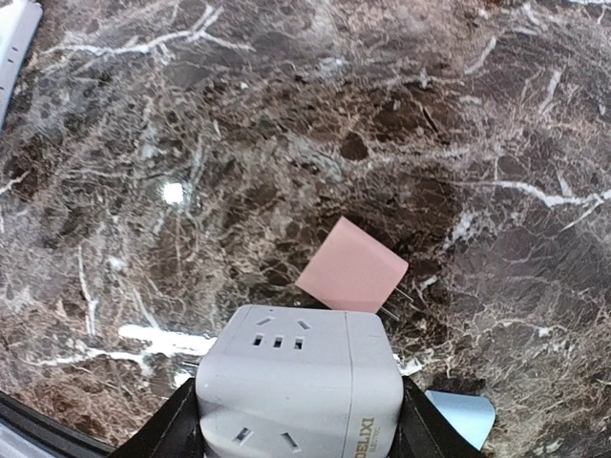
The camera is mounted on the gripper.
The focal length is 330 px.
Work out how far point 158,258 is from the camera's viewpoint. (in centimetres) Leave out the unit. 20.0
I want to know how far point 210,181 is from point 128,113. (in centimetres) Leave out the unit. 8.7
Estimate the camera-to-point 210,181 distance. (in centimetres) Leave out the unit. 19.4
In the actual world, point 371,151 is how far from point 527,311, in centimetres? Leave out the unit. 14.1
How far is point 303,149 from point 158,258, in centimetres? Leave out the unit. 11.5
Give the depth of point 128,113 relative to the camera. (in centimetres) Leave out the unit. 20.2
